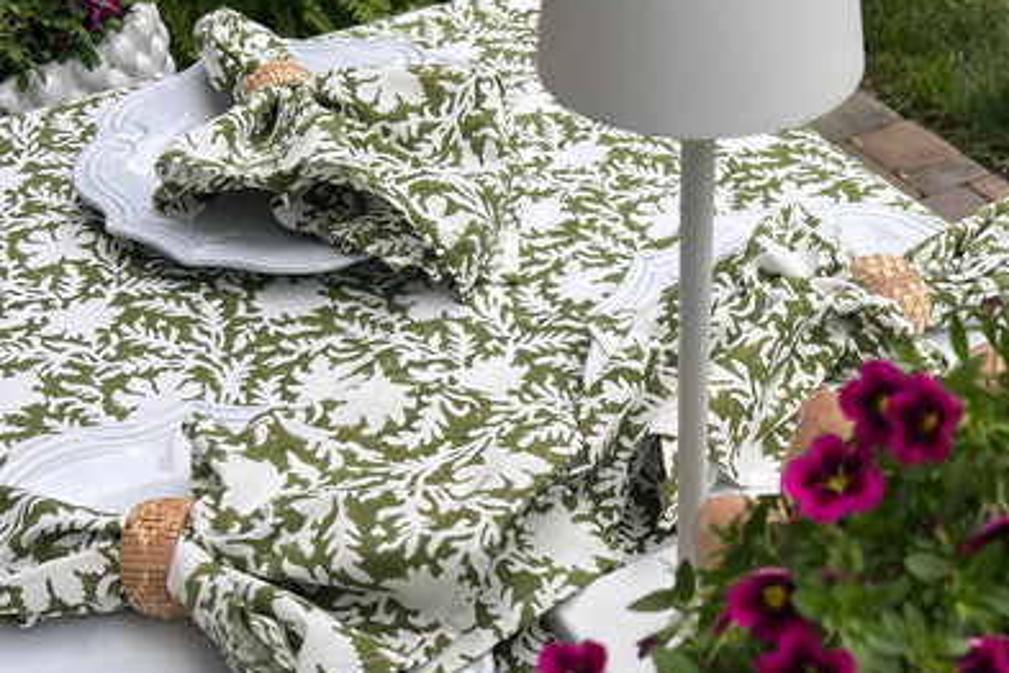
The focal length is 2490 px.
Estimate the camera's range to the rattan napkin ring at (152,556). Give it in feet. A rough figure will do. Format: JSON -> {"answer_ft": 4}
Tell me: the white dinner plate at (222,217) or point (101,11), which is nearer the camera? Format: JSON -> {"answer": "white dinner plate at (222,217)"}
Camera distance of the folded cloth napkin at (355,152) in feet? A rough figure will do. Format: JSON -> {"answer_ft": 5}
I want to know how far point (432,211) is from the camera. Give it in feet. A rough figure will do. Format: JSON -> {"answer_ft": 5}
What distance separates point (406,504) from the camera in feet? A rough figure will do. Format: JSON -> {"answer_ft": 4}
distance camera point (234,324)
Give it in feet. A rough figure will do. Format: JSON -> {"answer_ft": 5}
